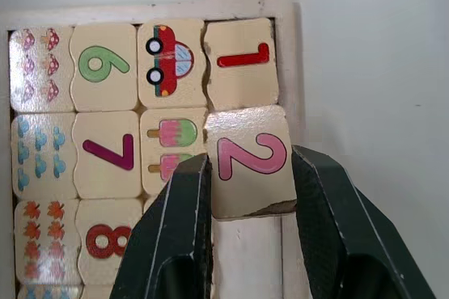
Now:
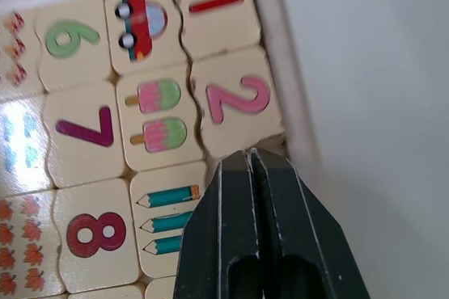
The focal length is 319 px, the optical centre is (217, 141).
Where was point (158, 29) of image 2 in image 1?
[184, 70]
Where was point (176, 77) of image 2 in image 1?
[195, 119]
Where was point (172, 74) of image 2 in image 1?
[192, 115]
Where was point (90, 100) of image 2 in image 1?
[115, 126]
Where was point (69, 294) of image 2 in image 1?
[85, 286]
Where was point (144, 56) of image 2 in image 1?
[168, 93]
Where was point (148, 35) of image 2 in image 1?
[174, 74]
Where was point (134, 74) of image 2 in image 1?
[158, 109]
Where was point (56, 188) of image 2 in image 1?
[79, 198]
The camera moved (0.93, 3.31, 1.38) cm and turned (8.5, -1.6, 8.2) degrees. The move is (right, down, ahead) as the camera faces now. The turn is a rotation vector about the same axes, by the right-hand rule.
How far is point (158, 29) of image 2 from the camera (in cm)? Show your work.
In image 1: (184, 70)
Lens distortion: small
Without the rotation = (184, 70) rotated by (-8.5, 1.6, -8.2) degrees = (187, 123)
Parallax in y = 123 - 29 = 94 px
Pixels from centre = 123 - 141 = -18 px
Depth = (focal length * move down - pixels from centre * move ahead) / parallax = (319 * 3.31 - (-18) * 1.38) / 94 = (1055.89 - (-24.84)) / 94 = 1080.73 / 94 = 11.5 cm
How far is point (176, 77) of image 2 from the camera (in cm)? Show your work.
In image 1: (195, 119)
Lens distortion: small
Without the rotation = (195, 119) rotated by (-8.5, 1.6, -8.2) degrees = (204, 169)
Parallax in y = 169 - 77 = 92 px
Pixels from centre = 169 - 141 = 28 px
Depth = (focal length * move down - pixels from centre * move ahead) / parallax = (319 * 3.31 - 28 * 1.38) / 92 = (1055.89 - 38.64) / 92 = 1017.25 / 92 = 11.1 cm
